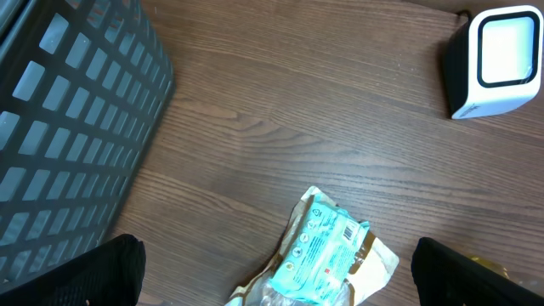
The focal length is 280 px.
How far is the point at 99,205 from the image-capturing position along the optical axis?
0.315 meters

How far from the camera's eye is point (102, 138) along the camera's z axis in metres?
0.274

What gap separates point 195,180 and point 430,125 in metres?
0.352

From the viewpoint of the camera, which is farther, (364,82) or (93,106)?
(364,82)

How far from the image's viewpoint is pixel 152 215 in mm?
399

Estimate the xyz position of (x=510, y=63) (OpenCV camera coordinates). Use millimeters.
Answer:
(290, -111, 334)

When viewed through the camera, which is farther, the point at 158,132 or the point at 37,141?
the point at 158,132

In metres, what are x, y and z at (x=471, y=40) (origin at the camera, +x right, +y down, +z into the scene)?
(0.242, -0.139, 0.333)

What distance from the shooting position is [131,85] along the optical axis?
0.288m

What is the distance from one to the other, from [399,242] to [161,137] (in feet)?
1.229

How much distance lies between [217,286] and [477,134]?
1.406ft

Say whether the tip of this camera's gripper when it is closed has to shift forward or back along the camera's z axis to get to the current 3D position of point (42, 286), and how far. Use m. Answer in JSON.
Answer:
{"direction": "back", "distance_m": 0.034}

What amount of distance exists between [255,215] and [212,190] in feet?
0.233

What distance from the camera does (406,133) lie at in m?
0.400

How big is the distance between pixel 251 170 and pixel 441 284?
0.333 metres

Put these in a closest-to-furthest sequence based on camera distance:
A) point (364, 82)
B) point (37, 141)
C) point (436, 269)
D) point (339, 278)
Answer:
point (436, 269), point (37, 141), point (339, 278), point (364, 82)

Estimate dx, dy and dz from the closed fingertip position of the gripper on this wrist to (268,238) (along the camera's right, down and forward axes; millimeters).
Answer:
(-6, 85, 291)

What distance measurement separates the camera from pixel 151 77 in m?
0.322

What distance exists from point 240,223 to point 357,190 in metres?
0.171

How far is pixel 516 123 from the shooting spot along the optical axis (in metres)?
0.396

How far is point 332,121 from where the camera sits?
0.408 m

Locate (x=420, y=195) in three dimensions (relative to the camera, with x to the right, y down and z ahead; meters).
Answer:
(0.207, 0.059, 0.386)

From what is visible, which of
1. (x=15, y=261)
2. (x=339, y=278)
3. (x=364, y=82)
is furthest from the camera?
(x=364, y=82)

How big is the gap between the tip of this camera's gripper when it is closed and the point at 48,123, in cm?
20.9

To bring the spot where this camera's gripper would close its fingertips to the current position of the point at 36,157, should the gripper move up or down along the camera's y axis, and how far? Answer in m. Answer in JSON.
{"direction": "up", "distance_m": 0.031}

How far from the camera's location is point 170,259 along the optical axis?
1.275 feet

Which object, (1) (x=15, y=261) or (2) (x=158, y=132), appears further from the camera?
(2) (x=158, y=132)
